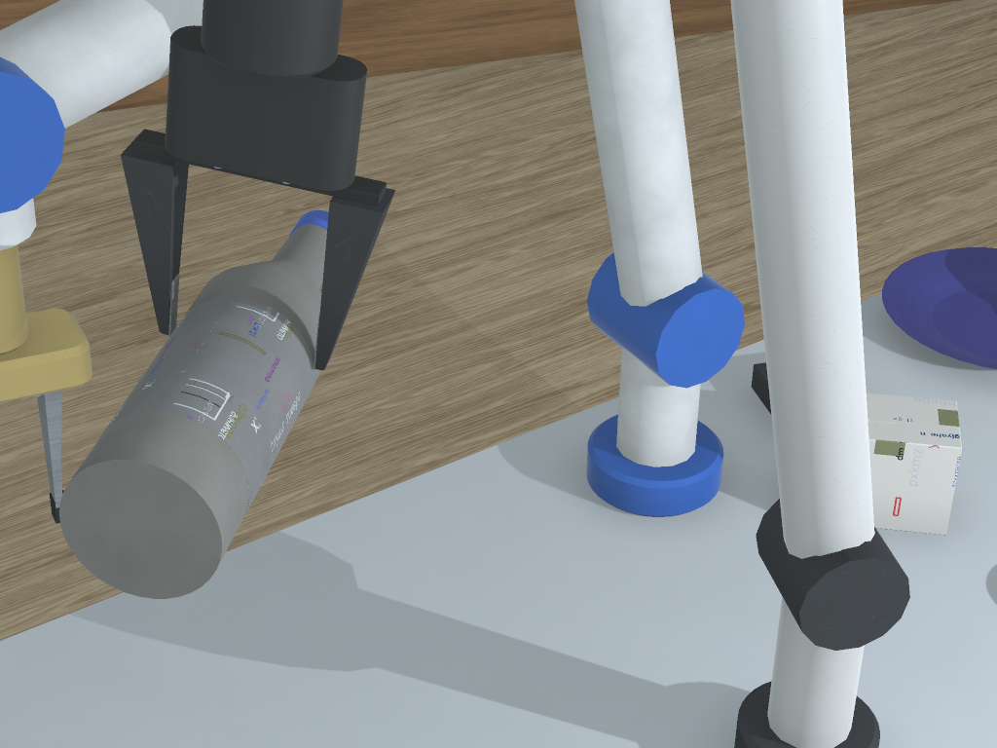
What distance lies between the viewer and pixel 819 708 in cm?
112.1

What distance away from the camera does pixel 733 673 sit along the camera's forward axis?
49.28 inches

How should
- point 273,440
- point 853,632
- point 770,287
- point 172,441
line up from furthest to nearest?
point 853,632, point 770,287, point 273,440, point 172,441

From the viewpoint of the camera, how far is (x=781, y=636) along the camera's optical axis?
3.662ft

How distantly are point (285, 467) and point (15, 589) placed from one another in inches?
17.25

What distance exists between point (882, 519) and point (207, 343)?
695 millimetres

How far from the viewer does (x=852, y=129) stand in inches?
143.13

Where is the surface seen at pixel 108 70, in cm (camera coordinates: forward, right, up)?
(98.1, -21.4, 16.7)

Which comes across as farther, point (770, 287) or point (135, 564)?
point (770, 287)

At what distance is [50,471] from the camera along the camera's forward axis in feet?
3.675

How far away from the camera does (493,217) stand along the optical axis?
329.4 centimetres

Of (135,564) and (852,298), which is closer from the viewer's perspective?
(135,564)

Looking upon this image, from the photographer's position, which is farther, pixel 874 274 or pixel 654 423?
pixel 874 274

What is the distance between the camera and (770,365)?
997mm

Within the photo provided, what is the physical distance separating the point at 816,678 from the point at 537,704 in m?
0.209

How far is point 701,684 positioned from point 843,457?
0.948 ft

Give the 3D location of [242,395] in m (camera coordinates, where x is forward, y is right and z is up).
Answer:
(0.842, -0.121, -0.010)

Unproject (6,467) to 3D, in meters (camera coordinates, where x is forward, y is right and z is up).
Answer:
(2.619, -0.722, -0.136)

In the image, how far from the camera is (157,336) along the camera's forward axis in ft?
9.612

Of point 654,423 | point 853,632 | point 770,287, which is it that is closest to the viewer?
point 770,287

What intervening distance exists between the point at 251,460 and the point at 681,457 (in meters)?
0.629

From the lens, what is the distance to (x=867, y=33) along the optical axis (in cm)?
406.9

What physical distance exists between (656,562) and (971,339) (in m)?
0.447
